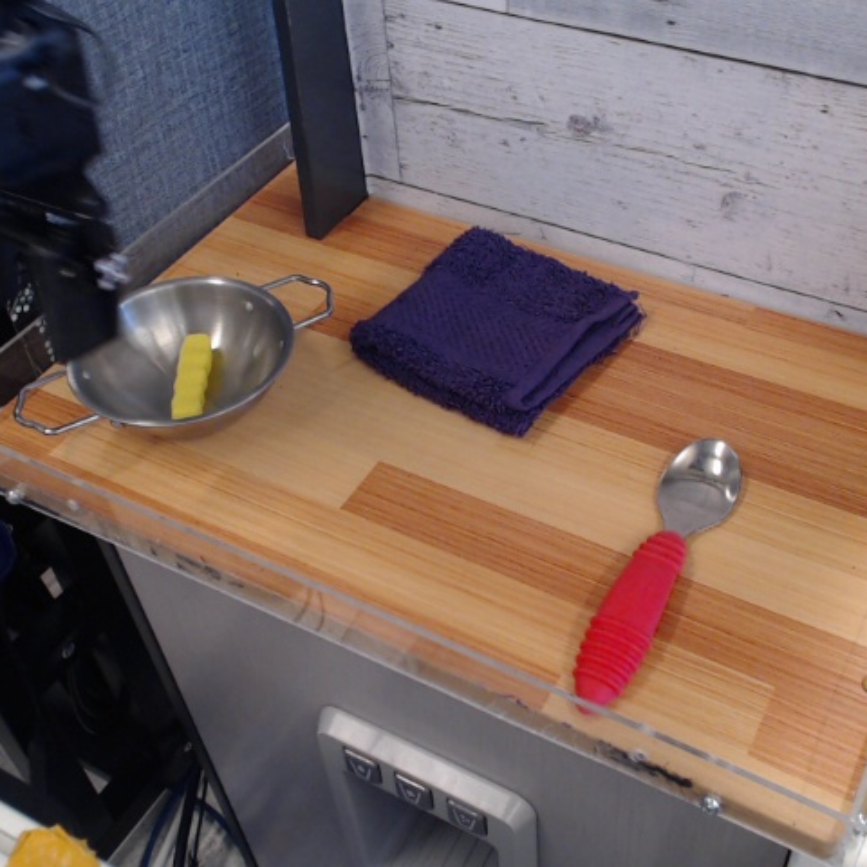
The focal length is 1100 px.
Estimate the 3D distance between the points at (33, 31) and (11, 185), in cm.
5.0
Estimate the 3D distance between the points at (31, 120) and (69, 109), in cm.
1.5
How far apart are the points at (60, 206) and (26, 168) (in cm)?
3.0
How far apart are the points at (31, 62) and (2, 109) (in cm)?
1.8
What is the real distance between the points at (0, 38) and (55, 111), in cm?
3.2
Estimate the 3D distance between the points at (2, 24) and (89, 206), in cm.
6.3
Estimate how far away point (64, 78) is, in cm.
37.2
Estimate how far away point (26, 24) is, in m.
0.362
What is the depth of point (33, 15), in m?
0.369
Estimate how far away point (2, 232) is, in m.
0.389
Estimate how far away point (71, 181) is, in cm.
36.9
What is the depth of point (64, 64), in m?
0.370
